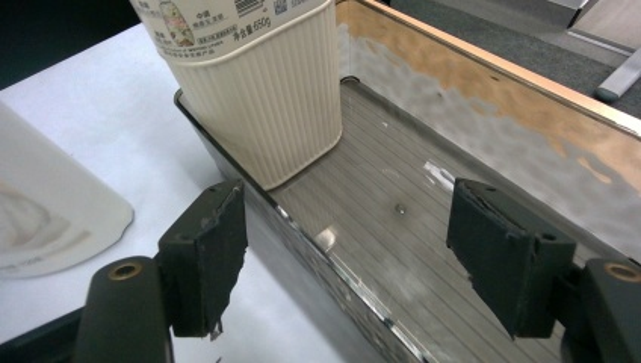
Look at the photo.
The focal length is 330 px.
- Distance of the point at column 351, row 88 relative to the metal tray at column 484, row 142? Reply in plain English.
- Straight line: 4.9 in.
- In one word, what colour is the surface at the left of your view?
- White
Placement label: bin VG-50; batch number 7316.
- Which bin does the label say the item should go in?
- VG-50
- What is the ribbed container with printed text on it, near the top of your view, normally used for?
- Holding a packaged product
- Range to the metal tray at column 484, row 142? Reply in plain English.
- Maybe 9.1 in.
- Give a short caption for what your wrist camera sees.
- Gripper over a tray holding a ribbed container
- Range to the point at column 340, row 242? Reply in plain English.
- It's 8.7 in away.
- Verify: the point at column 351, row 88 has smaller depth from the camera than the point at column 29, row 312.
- nope
